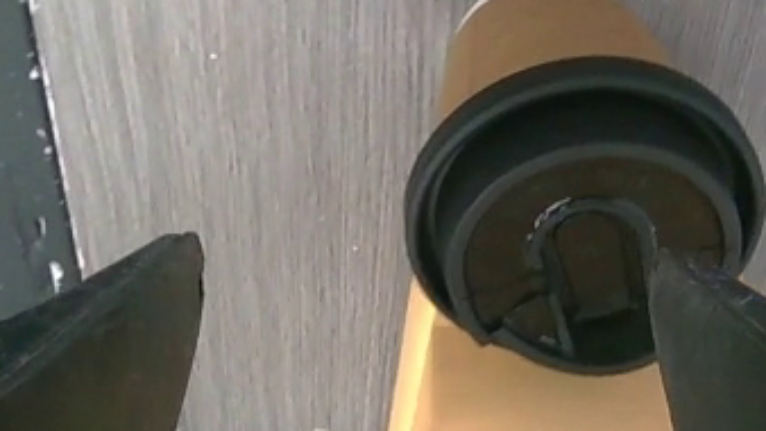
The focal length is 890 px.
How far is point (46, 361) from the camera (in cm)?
9.1
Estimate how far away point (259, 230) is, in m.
0.337
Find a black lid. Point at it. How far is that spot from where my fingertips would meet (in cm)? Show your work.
Where the fingertips would meet: pixel (421, 263), depth: about 14.9 cm
Black lid: pixel (588, 166), depth: about 19.9 cm
Forward = object depth - fingertip depth = 19.9 - 14.9 = 5.0 cm
Right of the fingertips: about 3.6 cm
Down from the fingertips: about -1.5 cm
Total distance = sqrt(forward^2 + right^2 + down^2) = sqrt(5.0^2 + 3.6^2 + (-1.5)^2) = 6.3 cm
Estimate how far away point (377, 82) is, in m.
0.302
